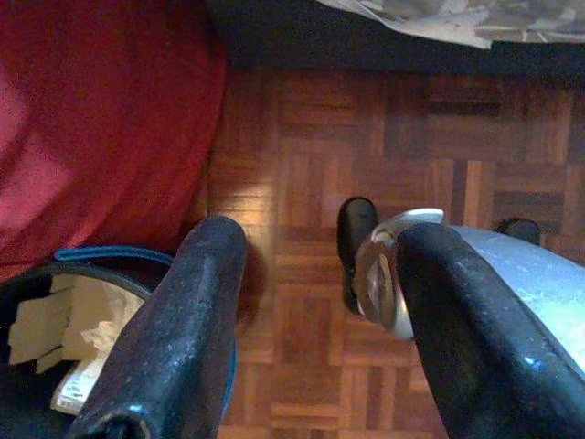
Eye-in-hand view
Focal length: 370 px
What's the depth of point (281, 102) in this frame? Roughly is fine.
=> 64 cm
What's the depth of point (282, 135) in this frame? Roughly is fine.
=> 65 cm
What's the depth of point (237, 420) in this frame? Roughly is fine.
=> 69 cm
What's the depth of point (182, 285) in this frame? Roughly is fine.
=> 7 cm
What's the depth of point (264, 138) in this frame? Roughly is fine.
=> 65 cm
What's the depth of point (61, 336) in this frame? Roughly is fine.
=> 50 cm
